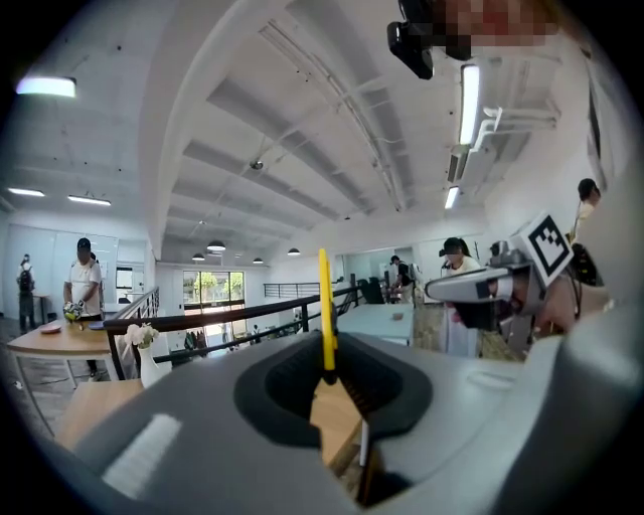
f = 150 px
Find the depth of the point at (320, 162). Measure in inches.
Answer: The point at (320, 162) sits about 120.7 inches away.
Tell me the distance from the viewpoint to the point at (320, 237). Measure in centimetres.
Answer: Depth: 681.2 centimetres.
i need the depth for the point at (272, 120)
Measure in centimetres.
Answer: That's 188.8 centimetres.
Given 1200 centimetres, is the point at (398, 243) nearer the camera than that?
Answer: Yep
